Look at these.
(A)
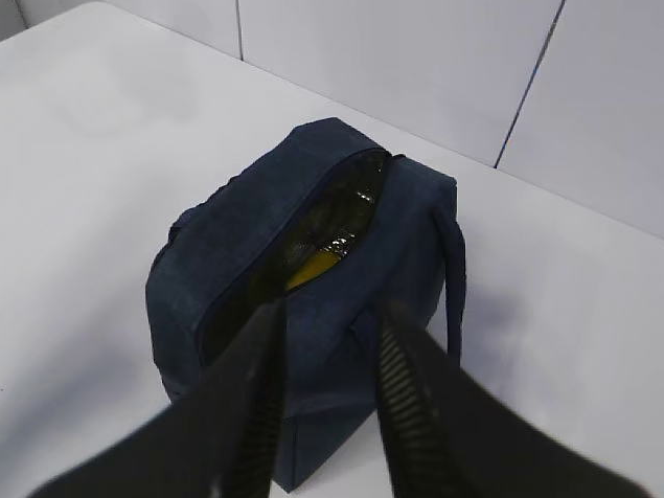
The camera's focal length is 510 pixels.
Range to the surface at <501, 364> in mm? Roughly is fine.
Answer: approximately 473 mm
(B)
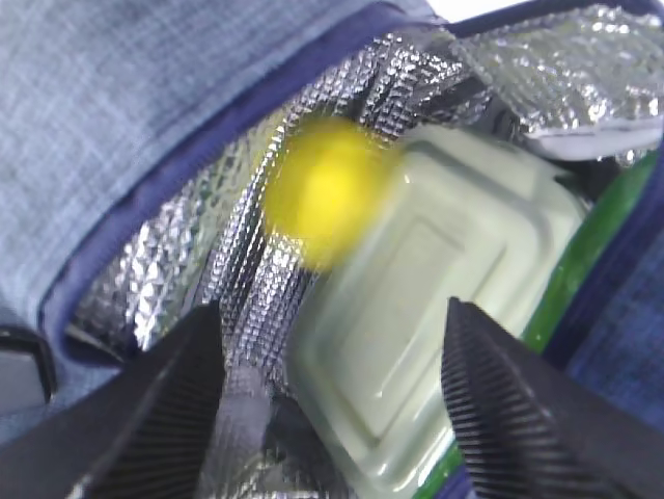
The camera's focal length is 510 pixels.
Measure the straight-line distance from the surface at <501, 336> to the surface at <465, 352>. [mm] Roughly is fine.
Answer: approximately 8 mm
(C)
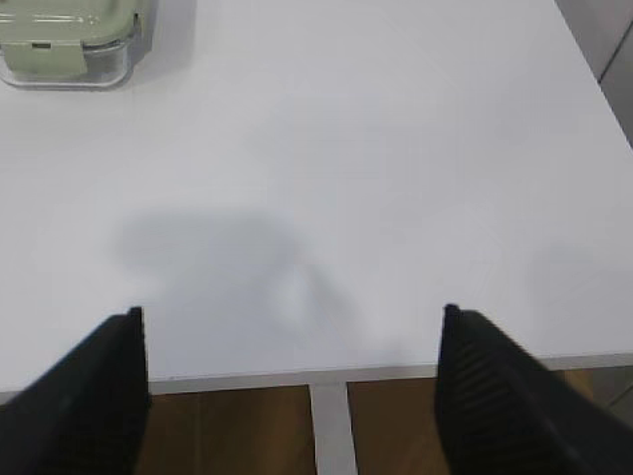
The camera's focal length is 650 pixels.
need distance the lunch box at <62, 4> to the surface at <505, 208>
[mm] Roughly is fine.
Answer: approximately 286 mm
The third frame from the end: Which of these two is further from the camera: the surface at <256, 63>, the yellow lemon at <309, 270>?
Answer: the surface at <256, 63>
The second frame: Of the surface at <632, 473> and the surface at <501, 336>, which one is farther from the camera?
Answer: the surface at <501, 336>
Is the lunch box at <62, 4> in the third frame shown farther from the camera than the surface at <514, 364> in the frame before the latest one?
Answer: yes
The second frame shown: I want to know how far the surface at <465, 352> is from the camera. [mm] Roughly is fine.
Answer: approximately 103 mm
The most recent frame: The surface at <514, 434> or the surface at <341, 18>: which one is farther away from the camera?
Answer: the surface at <341, 18>
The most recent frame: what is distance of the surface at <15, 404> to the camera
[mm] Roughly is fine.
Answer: approximately 86 mm
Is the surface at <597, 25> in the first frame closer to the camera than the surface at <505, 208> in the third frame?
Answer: no
